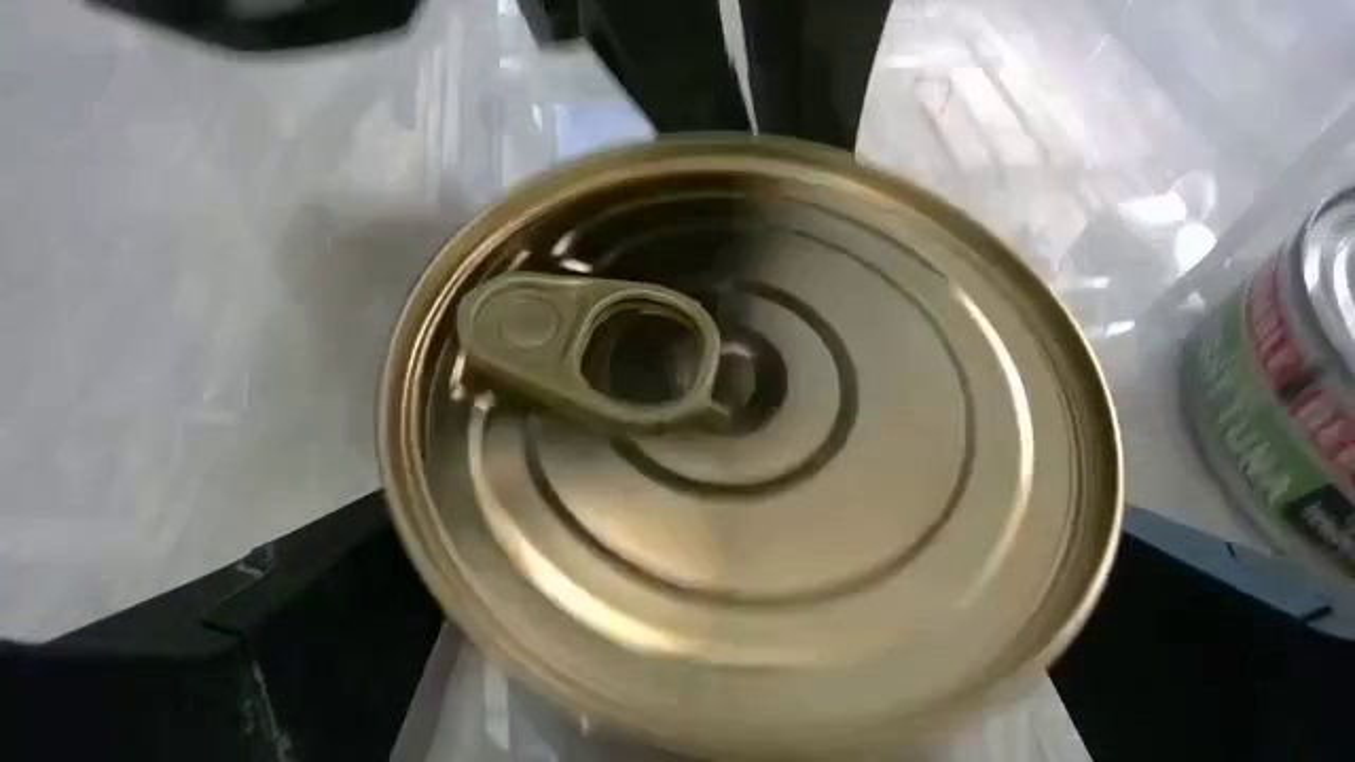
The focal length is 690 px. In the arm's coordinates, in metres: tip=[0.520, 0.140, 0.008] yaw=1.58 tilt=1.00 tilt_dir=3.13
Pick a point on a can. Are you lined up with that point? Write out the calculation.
Can: at (742, 426)
Going straight down, the gripper lands at: (738, 496)
Gap right in the image ≈ -0.002 m
Gap up in the image ≈ -0.004 m
Image right, in the arm's axes = (cos(yaw), sin(yaw)) = (cos(1.58), sin(1.58)) = (-0.009, 1.000)
Image up, in the arm's axes = (-sin(yaw), cos(yaw)) = (-1.000, -0.009)
Move = gap right * image right + gap up * image up = -0.002 * (-0.009, 1.000) + (-0.004) * (-1.000, -0.009) = (0.004, -0.002) m
Goal = tip + move = (0.520, 0.140) + (0.004, -0.002) = (0.524, 0.138) m
Length of the move = sqrt(0.004^2 + (-0.002)^2) = 0.004 m
Lined up (within 0.02 m)? 0.004 < 0.02, so yes
